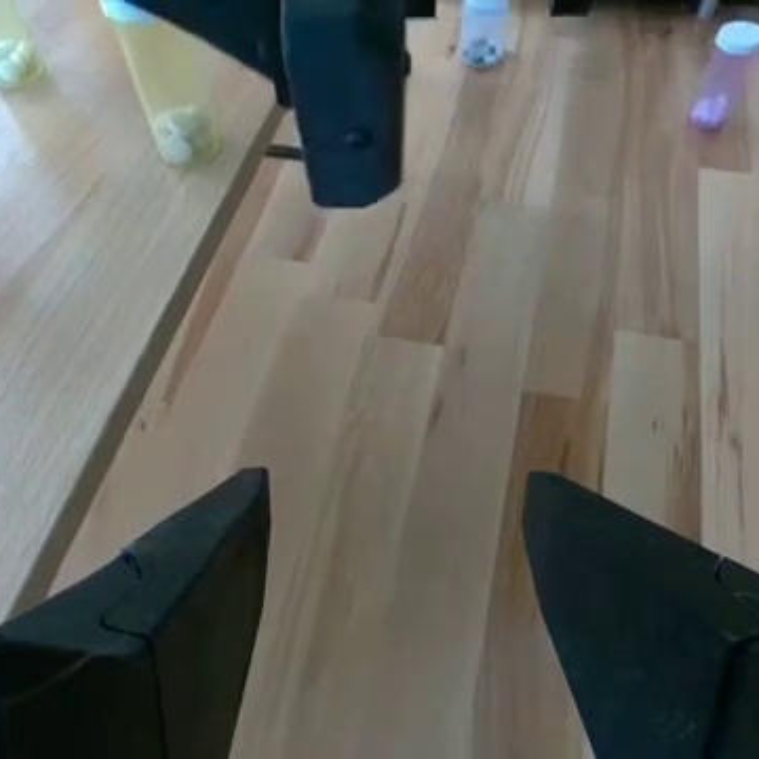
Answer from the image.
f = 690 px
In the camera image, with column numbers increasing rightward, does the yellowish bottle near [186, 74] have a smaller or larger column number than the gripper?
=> smaller
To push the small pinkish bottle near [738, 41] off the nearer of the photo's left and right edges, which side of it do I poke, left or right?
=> left
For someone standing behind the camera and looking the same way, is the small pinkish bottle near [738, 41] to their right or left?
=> right
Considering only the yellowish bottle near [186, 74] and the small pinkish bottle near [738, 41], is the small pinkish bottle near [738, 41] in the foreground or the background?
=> the background
